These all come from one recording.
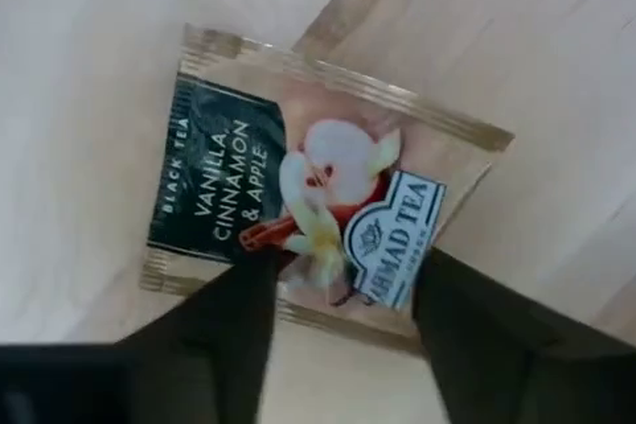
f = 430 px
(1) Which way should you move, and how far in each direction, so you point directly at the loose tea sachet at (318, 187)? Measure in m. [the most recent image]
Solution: Just 0.008 m to the left and 0.028 m up.
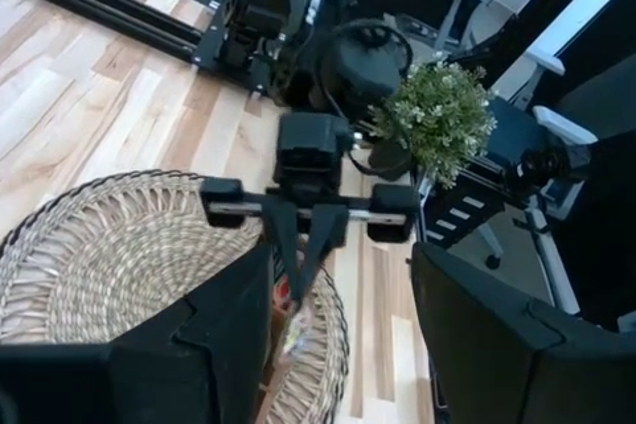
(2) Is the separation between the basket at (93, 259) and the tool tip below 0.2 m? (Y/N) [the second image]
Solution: N
